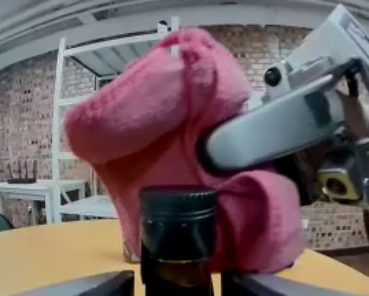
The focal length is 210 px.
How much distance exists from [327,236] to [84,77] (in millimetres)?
3111

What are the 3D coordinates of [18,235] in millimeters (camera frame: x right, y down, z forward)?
(-492, 246, 476)

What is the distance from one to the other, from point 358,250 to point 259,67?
7.147 feet

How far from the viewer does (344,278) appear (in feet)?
0.936

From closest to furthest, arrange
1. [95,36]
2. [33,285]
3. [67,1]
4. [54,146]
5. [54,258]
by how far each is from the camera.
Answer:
[33,285] < [54,258] < [54,146] < [67,1] < [95,36]

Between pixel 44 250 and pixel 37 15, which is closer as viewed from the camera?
pixel 44 250

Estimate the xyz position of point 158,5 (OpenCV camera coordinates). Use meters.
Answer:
(-0.282, -1.629, 2.129)

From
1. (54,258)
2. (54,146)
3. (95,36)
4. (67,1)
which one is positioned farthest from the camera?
(95,36)

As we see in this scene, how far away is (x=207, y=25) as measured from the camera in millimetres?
2043

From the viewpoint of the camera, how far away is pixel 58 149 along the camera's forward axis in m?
1.445

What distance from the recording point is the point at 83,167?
6.881 feet

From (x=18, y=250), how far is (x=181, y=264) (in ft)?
1.802

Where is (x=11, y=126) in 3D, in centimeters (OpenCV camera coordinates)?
(-227.4, -33.9, 227.3)

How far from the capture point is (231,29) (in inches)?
79.17

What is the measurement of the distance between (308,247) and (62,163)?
109.33 inches

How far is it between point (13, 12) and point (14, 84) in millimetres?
1003

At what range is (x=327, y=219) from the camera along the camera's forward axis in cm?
175.9

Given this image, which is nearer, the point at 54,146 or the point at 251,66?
the point at 54,146

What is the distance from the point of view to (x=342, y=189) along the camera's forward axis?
0.438ft

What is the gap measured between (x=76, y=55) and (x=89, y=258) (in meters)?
1.737

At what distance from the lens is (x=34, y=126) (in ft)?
7.282

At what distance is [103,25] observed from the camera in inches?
86.90

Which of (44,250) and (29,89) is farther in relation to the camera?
(29,89)
